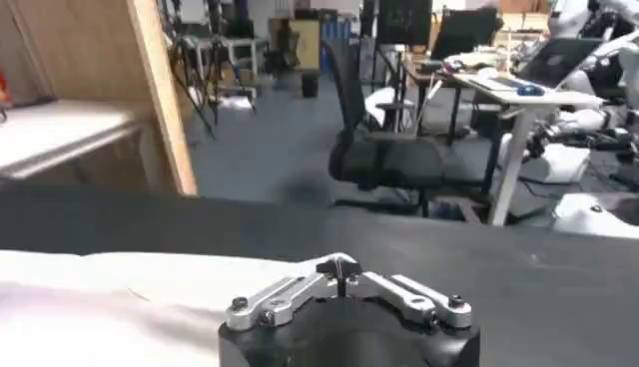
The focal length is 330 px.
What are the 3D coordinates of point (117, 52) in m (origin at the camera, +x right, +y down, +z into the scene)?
(-0.810, -0.536, 1.272)

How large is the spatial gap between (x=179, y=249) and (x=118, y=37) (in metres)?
1.240

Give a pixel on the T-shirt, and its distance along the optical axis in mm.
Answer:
[120, 288], 325 mm

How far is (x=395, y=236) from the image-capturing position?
0.420 m

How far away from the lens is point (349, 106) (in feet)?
4.718

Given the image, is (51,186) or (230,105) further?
(230,105)

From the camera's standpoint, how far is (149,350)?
0.870 feet

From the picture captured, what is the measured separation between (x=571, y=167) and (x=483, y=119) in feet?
4.146

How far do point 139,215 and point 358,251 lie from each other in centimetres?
31.9

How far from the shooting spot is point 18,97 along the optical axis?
1281 mm

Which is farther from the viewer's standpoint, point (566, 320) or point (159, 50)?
point (159, 50)

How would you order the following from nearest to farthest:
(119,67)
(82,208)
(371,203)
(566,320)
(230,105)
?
(566,320) → (82,208) → (119,67) → (371,203) → (230,105)

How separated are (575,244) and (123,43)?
1.528 m

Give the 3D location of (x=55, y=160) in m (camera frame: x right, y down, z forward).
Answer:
(-0.656, -0.069, 0.790)

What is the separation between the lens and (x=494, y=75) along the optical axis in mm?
1787

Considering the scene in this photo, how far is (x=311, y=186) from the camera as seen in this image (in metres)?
2.450

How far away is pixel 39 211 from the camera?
1.566 feet

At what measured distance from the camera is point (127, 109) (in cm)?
109.4
